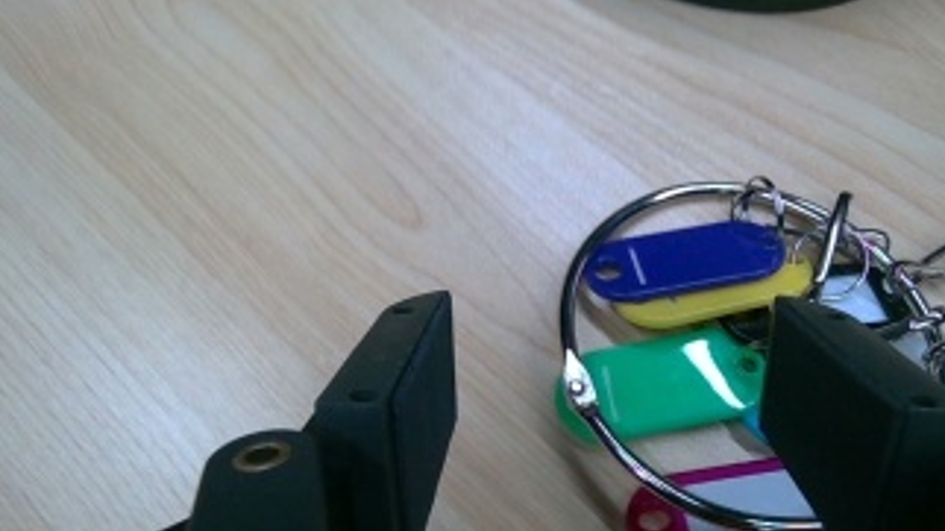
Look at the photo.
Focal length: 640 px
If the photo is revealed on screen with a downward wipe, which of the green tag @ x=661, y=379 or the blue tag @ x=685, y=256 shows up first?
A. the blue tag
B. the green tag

A.

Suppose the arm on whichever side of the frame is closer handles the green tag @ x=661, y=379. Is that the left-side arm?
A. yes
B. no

B.

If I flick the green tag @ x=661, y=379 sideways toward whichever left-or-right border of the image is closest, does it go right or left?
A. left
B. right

B.

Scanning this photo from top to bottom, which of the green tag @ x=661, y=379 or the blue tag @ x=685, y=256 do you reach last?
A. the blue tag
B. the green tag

B.

